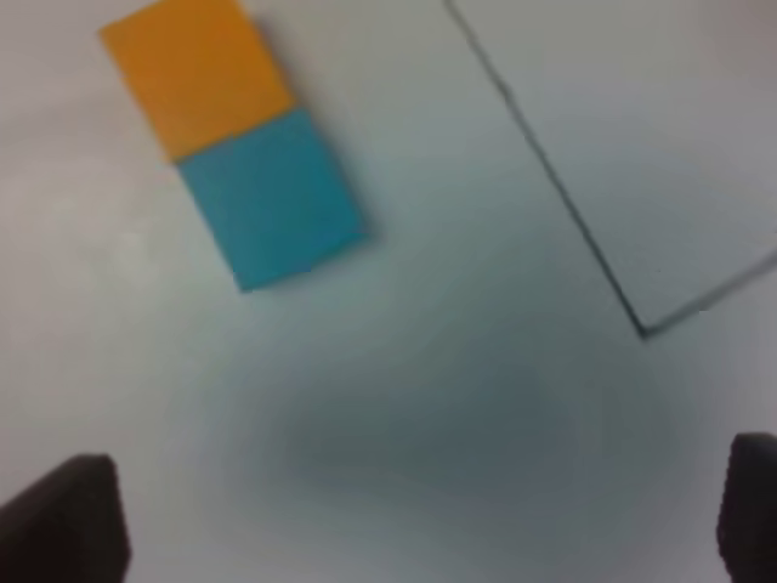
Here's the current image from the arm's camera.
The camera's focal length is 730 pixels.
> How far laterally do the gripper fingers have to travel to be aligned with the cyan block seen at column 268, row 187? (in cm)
3.8 left
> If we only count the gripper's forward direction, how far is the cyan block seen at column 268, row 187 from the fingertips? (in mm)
109
